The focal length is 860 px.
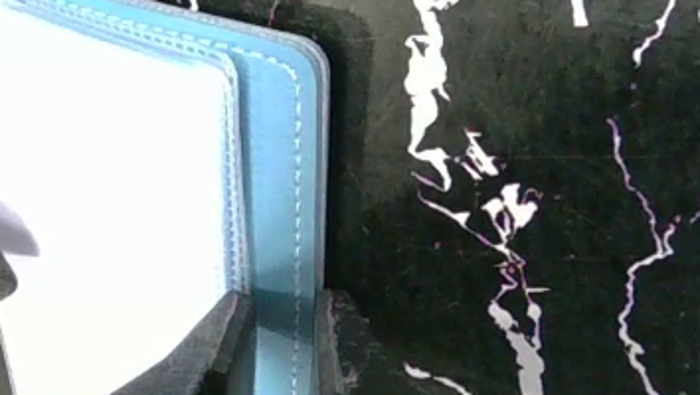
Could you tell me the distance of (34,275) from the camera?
0.167 meters

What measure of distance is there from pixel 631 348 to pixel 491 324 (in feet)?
0.071

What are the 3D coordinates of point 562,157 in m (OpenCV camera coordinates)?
(0.029, -0.006, 0.119)

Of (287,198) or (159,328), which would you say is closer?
(287,198)

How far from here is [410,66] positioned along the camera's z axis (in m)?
0.123

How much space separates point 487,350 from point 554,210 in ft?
0.099

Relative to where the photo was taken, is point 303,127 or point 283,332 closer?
point 303,127

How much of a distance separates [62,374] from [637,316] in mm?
119

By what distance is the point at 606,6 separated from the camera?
106 mm

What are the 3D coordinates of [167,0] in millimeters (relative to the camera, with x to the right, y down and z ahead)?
(-30, -32, 138)

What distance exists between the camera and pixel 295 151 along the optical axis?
13.2 cm

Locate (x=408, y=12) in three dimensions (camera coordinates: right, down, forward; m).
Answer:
(0.008, -0.026, 0.119)

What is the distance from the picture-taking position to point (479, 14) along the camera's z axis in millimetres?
115

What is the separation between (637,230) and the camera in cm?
11.8

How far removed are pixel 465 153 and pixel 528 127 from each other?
0.035 feet

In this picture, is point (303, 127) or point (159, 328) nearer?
point (303, 127)

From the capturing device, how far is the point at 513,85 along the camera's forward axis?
0.384 feet

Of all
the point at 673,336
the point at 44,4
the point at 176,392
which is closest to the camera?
the point at 176,392

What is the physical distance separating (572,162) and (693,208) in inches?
0.65

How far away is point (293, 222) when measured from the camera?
0.456ft

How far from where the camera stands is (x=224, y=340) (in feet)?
0.381

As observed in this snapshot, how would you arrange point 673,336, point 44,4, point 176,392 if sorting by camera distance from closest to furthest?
1. point 176,392
2. point 673,336
3. point 44,4
